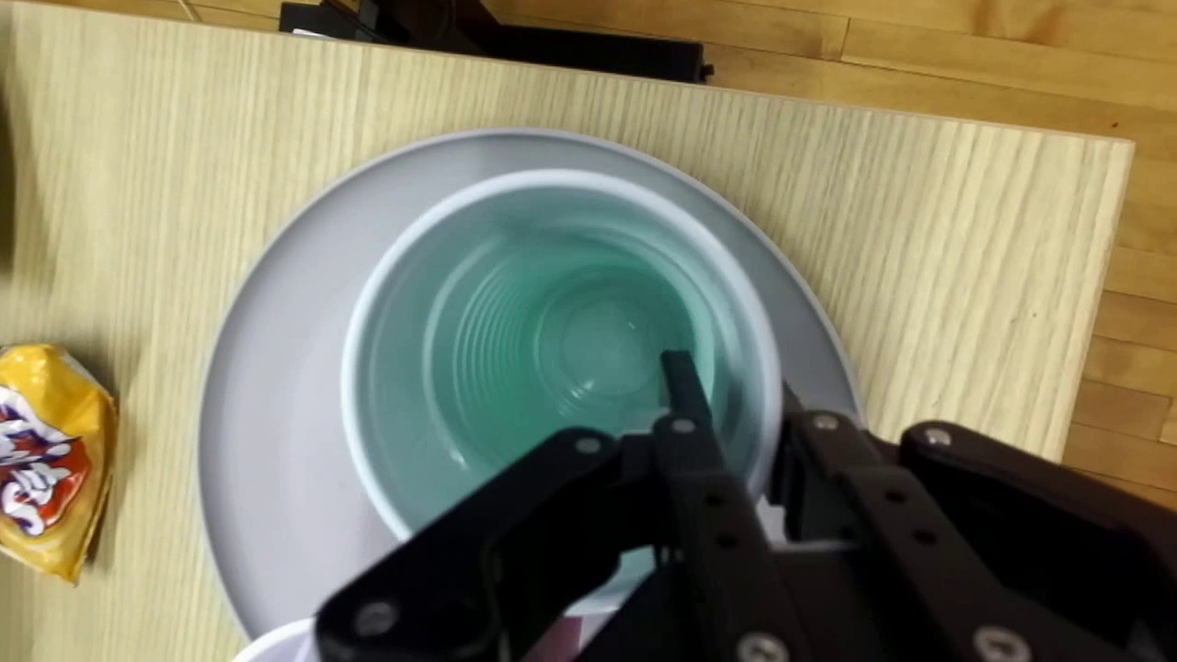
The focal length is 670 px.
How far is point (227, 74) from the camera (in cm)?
28.5
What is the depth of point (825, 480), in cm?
11.4
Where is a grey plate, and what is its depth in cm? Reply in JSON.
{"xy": [296, 530], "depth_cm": 28.6}
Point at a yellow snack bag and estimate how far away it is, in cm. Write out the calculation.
Position in the image: (59, 419)
Endpoints: (58, 348), (58, 576)
Size in the image = 576 - 348 = 228 px
True size: about 10.3 cm
Distance = focal length * true size / size in the image = 670 * 10.3 / 228 = 30.3 cm
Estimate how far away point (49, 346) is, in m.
0.279
